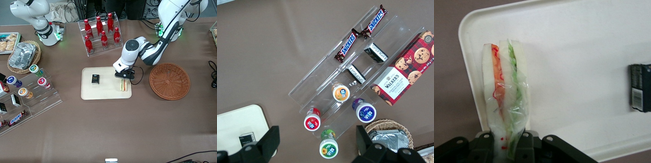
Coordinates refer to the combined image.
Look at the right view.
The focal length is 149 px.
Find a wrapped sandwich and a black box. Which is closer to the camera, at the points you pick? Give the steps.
Wrapped sandwich: at (505, 90), depth: about 13.1 cm
Black box: at (640, 87), depth: about 21.5 cm
Depths: 13.1 < 21.5
Closer to the camera: wrapped sandwich
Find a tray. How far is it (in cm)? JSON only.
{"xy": [578, 48], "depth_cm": 22.8}
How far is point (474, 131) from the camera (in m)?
0.230
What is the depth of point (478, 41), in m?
0.215
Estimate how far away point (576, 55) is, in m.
0.229
